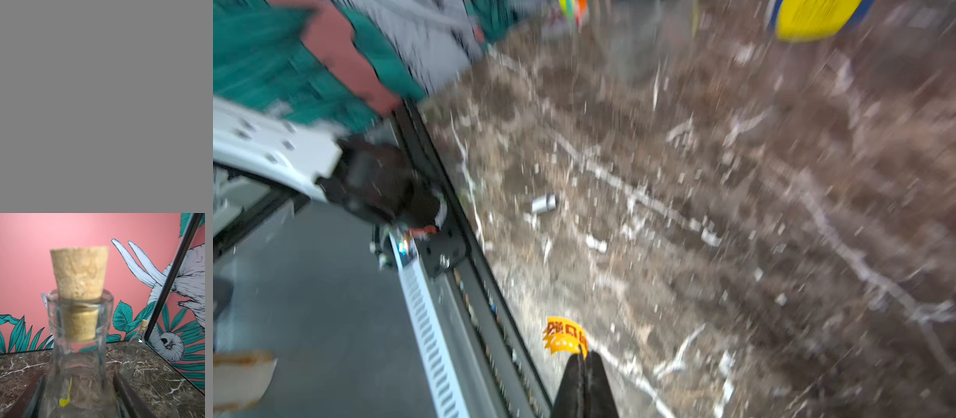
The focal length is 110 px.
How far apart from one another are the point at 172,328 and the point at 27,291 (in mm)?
854

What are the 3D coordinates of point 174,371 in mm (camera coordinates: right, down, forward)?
(368, 277, 713)

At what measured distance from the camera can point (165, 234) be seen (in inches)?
26.63

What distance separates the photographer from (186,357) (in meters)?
0.761

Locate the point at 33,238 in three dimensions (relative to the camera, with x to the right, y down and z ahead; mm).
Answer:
(-268, -279, 391)

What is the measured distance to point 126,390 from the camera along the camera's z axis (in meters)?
0.076

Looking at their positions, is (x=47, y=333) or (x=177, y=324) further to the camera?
(x=177, y=324)

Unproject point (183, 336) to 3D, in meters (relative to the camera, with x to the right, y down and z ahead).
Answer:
(0.447, 0.111, 0.769)

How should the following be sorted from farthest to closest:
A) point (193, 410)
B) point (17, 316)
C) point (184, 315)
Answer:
1. point (184, 315)
2. point (193, 410)
3. point (17, 316)

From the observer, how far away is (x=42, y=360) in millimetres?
519

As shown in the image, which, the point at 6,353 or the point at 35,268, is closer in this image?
the point at 35,268

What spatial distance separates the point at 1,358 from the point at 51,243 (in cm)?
53.6

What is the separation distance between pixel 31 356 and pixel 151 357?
0.676 metres

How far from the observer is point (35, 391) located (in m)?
0.064

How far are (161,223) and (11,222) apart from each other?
0.679 metres

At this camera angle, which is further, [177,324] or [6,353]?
[177,324]

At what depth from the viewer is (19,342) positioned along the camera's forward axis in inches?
20.49

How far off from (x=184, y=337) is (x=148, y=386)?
0.362 meters

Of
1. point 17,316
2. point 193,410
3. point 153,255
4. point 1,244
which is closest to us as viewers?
point 1,244

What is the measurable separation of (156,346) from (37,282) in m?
0.867

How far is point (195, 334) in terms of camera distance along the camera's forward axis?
2.364 feet

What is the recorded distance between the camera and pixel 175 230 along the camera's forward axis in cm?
69.1

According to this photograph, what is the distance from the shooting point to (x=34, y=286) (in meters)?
0.458
